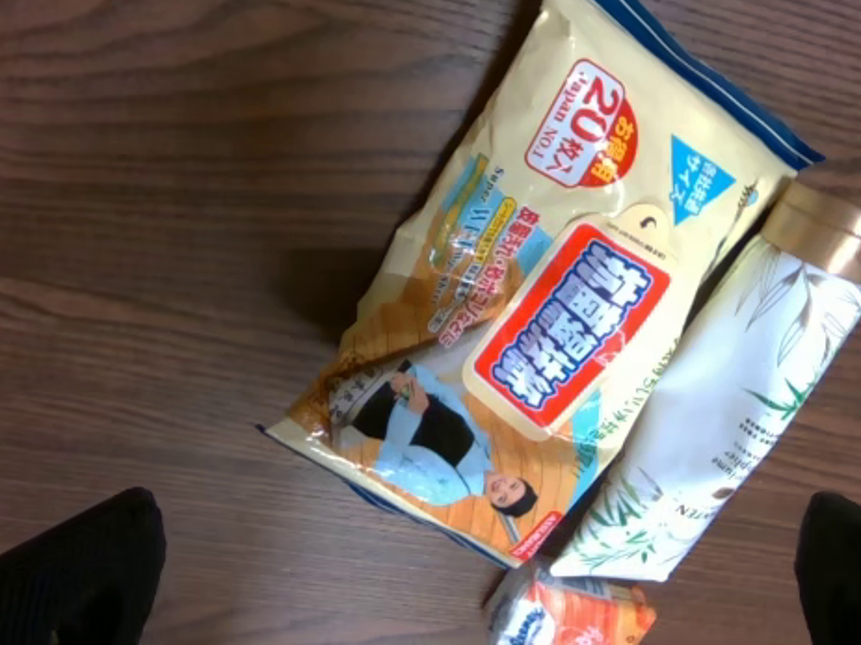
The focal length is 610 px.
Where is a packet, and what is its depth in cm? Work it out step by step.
Position in the image: (620, 168)
Edges: (395, 511), (690, 60)
Span in pixels = √((690 - 395)² + (511 - 60)²) = 539 px
Physical span ≈ 19.7 cm
Distance = focal length × physical span / span in pixels = 610 × 19.7 / 539 = 22.3 cm
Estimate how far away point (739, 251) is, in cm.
25.6
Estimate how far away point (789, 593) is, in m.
0.347
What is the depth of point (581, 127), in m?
0.199
